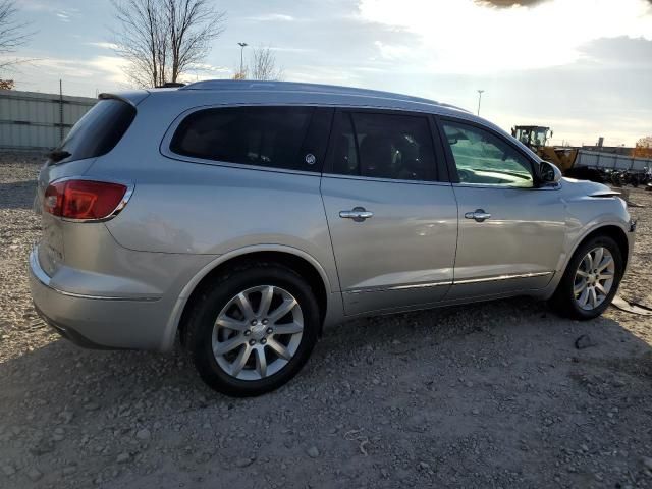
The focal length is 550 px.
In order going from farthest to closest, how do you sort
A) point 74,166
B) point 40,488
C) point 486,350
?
point 486,350
point 74,166
point 40,488

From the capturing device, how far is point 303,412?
3.23 m

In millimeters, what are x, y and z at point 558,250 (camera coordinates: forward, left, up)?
(4500, -1912, -46)

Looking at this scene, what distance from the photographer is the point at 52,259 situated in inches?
120

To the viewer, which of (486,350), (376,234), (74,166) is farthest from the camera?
(486,350)

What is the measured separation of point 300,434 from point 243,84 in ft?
7.09

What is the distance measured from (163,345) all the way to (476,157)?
2.65m

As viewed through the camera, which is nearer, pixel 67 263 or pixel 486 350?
pixel 67 263

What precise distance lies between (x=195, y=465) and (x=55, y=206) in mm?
1526

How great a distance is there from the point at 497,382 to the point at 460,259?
0.89 m

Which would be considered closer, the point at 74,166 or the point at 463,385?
the point at 74,166

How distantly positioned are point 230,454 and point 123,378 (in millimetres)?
1095

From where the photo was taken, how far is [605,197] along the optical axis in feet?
15.9

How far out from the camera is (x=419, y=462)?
2.79 metres

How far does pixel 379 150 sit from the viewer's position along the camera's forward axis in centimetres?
370

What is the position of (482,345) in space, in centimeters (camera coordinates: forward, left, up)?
(424, -121, -78)

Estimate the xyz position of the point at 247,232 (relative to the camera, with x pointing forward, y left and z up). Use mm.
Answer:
(3084, 444, 66)

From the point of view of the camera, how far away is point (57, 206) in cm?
288

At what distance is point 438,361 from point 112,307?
2269 millimetres

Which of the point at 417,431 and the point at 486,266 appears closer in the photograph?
the point at 417,431

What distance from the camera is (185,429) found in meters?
3.02

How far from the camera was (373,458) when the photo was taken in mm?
2801

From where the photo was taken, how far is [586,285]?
15.9 ft
